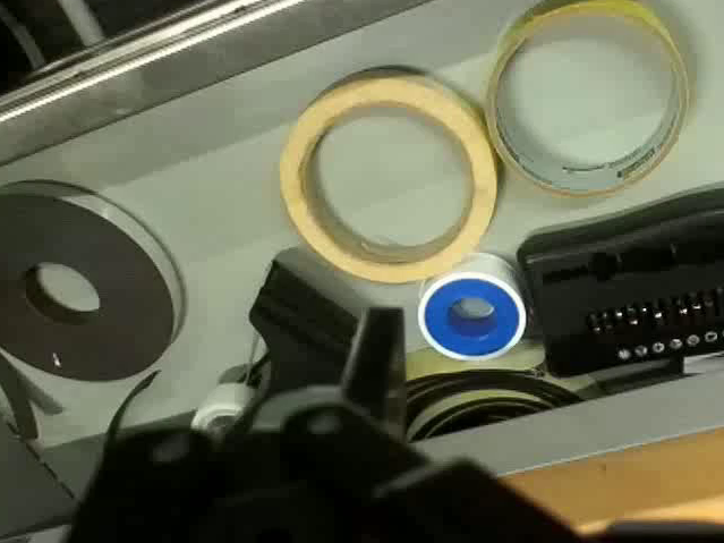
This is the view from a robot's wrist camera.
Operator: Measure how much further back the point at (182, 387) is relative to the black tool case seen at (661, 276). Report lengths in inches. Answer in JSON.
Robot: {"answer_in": 4.3}
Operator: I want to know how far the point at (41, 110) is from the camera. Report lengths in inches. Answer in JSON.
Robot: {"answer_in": 13.6}
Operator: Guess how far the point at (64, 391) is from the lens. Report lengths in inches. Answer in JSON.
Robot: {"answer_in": 20.0}
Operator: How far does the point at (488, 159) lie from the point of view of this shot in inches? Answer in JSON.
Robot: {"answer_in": 14.6}
